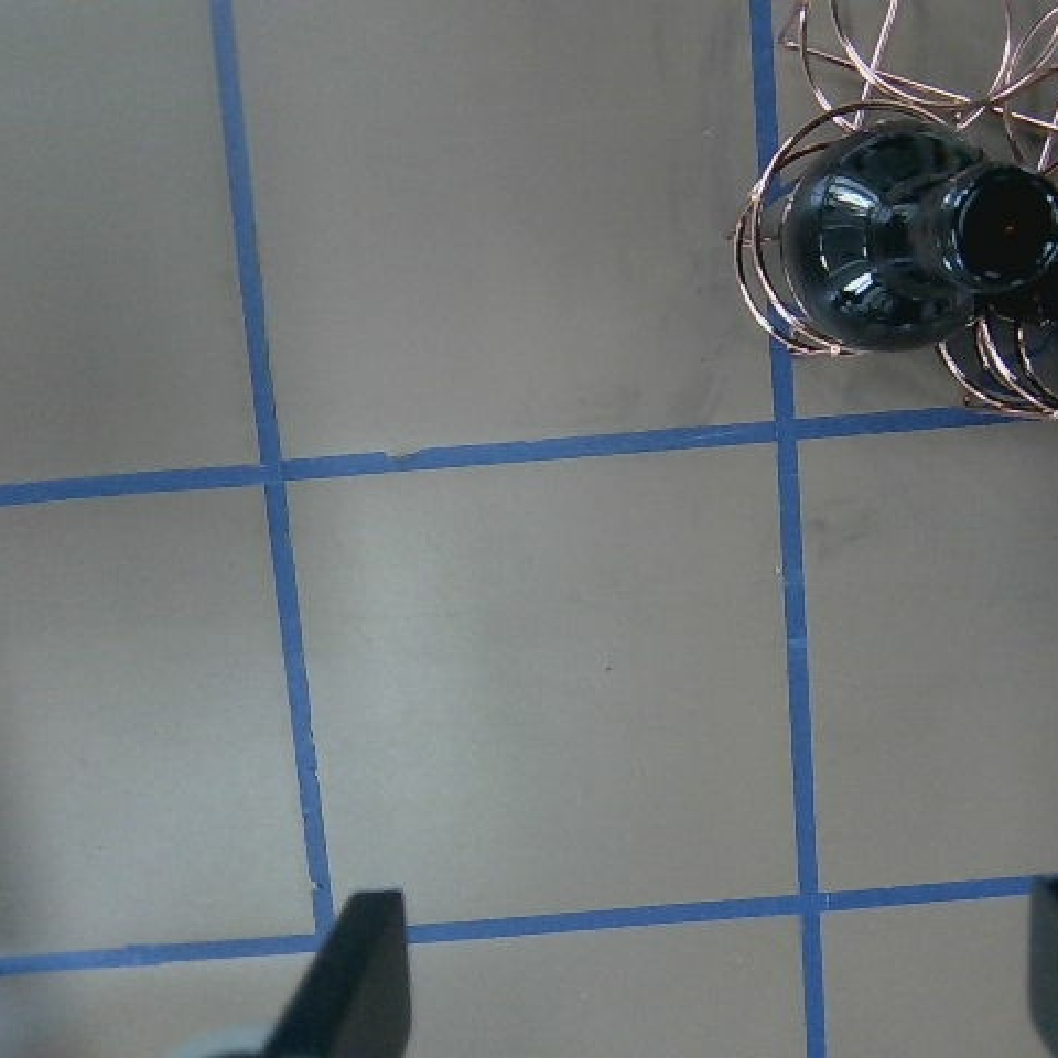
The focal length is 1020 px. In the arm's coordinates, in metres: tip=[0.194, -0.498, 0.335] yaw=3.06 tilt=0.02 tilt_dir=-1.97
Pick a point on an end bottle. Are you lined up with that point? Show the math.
End bottle: at (876, 234)
Where the gripper would land: (658, 598)
Error right in the image ≈ 0.060 m
Error up in the image ≈ 0.133 m
Image right, in the arm's axes = (cos(yaw), sin(yaw)) = (cos(3.06), sin(3.06)) = (-0.997, 0.082)
Image up, in the arm's axes = (-sin(yaw), cos(yaw)) = (-0.082, -0.997)
Move = error right × image right + error up × image up = 0.060 × (-0.997, 0.082) + 0.133 × (-0.082, -0.997) = (-0.071, -0.128) m
New position = tip + move = (0.194, -0.498) + (-0.071, -0.128) = (0.123, -0.626) m
Length of the move = √((-0.071)² + (-0.128)²) = 0.146 m
Lined up (within 0.02 m)? 0.146 ≥ 0.02, so no
